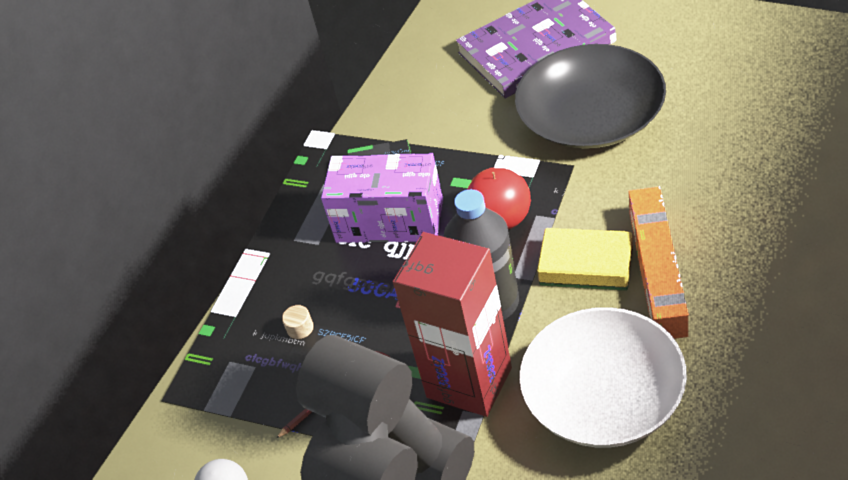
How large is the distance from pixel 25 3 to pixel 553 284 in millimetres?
733

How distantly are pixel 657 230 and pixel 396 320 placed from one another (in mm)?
315

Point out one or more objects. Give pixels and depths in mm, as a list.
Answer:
- cylinder (297, 322): 1357 mm

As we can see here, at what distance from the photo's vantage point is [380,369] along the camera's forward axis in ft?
2.827

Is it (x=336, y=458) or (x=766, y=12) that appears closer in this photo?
(x=336, y=458)

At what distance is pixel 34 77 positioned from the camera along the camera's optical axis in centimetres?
150.3

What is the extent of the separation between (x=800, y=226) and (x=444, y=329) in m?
0.470

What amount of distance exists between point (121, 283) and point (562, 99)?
0.707 m

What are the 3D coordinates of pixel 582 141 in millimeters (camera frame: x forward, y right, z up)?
(1503, 201, 125)

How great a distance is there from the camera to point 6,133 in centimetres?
148.1

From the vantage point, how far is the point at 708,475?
1.177m

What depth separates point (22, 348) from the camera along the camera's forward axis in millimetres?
1595

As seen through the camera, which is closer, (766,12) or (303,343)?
(303,343)

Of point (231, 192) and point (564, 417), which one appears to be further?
point (231, 192)

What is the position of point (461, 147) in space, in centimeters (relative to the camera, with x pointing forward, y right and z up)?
(154.0, 4.9, 12.0)

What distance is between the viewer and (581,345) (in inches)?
50.58

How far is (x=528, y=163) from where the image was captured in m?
1.499

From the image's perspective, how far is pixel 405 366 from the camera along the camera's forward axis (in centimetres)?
88.1
